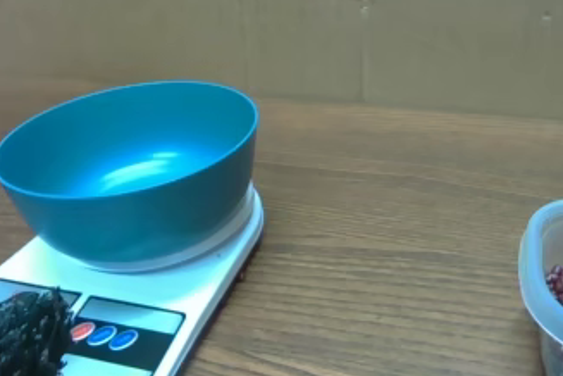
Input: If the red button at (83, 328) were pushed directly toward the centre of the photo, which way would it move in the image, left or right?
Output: Right.
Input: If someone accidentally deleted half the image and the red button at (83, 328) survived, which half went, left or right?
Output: Right.
